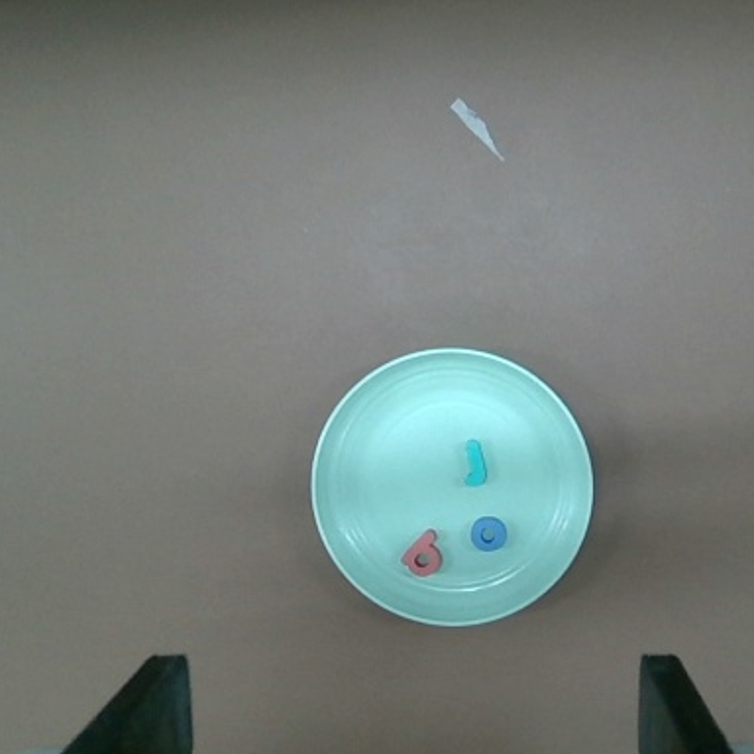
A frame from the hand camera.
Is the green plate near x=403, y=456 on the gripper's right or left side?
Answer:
Left.
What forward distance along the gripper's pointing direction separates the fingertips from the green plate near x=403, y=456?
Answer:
388 mm.
